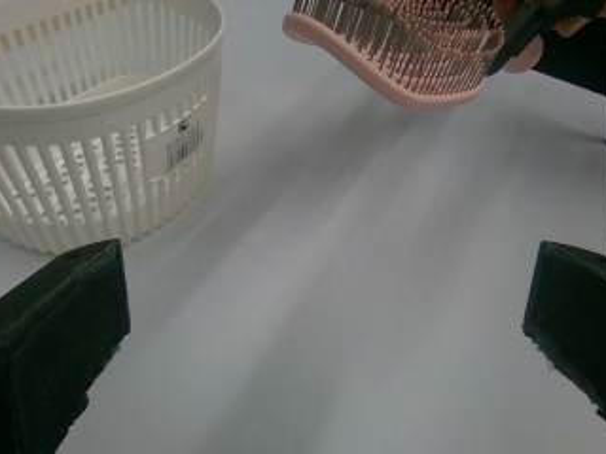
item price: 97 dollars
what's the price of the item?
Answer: 97 dollars
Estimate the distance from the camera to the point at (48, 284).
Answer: About 6.6 centimeters.
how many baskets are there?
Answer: just one
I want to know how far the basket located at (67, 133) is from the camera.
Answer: About 15.9 centimeters.
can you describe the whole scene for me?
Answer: a white plastic basket with slatted sides sits on a pale, plain surface at the upper left. at the top, a pink hairbrush is being held up by a dark gripper. two dark gripper fingers poke in from the left and right edges.
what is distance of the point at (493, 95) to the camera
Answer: About 44.4 centimeters.
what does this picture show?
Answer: it's a gripper camera's view of a pale surface with a white plastic basket and a pink hairbrush held in another dark gripper.
